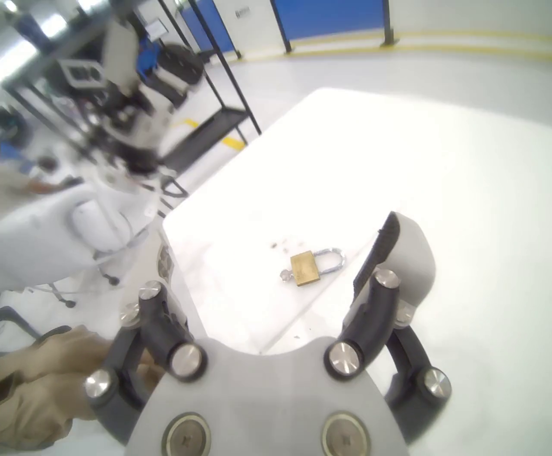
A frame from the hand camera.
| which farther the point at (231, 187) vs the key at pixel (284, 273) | point at (231, 187) |
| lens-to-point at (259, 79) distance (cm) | 263.6 |
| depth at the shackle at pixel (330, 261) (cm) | 30.0 |
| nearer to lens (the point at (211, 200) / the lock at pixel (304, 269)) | lock at pixel (304, 269) |
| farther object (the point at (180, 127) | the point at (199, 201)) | point at (180, 127) |
